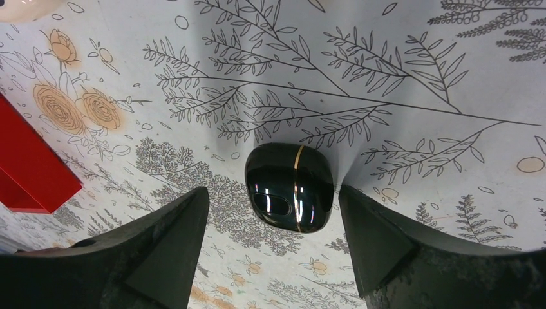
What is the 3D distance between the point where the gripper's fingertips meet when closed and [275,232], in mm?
56

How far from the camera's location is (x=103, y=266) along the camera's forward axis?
0.198 feet

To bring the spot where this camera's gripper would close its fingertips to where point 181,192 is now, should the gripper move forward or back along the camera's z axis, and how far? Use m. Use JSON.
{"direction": "forward", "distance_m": 0.054}

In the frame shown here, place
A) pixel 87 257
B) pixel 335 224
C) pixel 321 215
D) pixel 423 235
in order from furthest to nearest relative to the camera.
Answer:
pixel 335 224 > pixel 321 215 > pixel 423 235 > pixel 87 257

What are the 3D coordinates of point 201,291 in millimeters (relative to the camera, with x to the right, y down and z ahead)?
(-84, 152, 314)

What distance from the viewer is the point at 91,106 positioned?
0.176m

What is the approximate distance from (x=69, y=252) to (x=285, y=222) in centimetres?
9.6

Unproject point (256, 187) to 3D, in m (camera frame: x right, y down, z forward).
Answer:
(-0.010, 0.015, 0.140)

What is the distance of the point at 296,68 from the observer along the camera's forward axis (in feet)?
0.385

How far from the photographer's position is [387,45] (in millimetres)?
101

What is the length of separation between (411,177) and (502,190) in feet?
0.121

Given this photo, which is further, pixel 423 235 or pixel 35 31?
pixel 35 31

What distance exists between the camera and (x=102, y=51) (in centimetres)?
14.5

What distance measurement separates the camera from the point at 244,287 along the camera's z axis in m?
0.269

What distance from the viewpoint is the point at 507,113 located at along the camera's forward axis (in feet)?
0.334

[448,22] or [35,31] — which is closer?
[448,22]

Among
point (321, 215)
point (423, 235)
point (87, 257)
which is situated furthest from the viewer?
point (321, 215)

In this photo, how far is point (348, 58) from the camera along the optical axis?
0.354 ft

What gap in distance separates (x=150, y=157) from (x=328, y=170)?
0.123m

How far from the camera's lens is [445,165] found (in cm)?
12.2

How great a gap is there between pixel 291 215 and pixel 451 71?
9.0cm

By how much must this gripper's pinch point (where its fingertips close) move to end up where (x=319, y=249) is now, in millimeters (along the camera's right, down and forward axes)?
(31, 45, 42)

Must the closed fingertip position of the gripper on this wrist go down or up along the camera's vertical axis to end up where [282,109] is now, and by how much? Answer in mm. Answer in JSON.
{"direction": "up", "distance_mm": 41}

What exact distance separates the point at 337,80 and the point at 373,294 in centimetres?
8.3

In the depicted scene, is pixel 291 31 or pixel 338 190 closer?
pixel 291 31

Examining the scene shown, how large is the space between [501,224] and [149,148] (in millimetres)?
202

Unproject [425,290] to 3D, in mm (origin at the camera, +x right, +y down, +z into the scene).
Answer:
(35, 31, 65)
